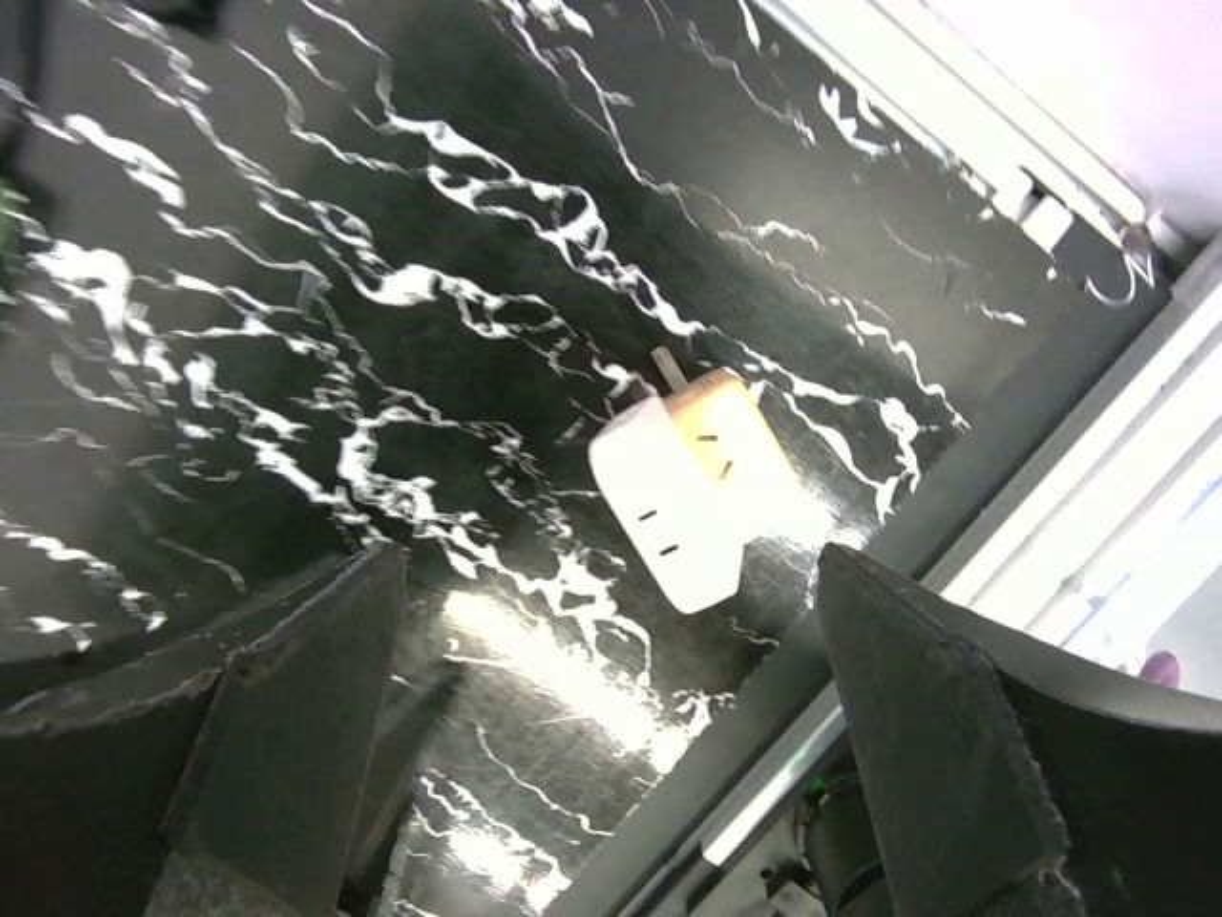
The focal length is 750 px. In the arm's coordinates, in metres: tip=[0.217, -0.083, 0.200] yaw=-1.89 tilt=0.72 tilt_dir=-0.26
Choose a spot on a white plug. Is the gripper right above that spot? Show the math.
White plug: pixel (669, 505)
Where the gripper would land: (626, 494)
Offset right in the image ≈ 0.013 m
Offset up in the image ≈ -0.003 m
Image right, in the arm's axes = (cos(yaw), sin(yaw)) = (cos(-1.89), sin(-1.89)) = (-0.314, -0.949)
Image up, in the arm's axes = (-sin(yaw), cos(yaw)) = (0.949, -0.314)
Move = offset right · image right + offset up · image up = 0.013 · (-0.314, -0.949) + (-0.003) · (0.949, -0.314) = (-0.007, -0.011) m
Target = tip + move = (0.217, -0.083) + (-0.007, -0.011) = (0.210, -0.094) m
Distance to move = √((-0.007)² + (-0.011)²) = 0.013 m
Lined up (within 0.02 m)? 0.013 < 0.02, so yes
